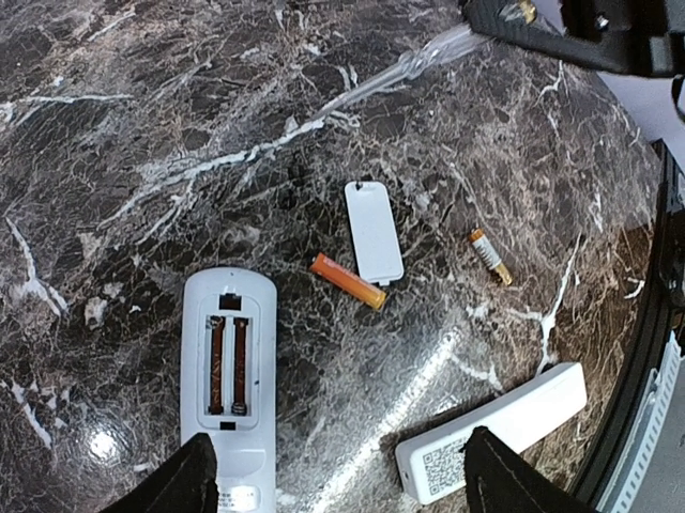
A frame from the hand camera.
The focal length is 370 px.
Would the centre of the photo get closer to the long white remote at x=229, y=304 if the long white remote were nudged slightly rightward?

yes

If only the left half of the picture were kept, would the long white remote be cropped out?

no

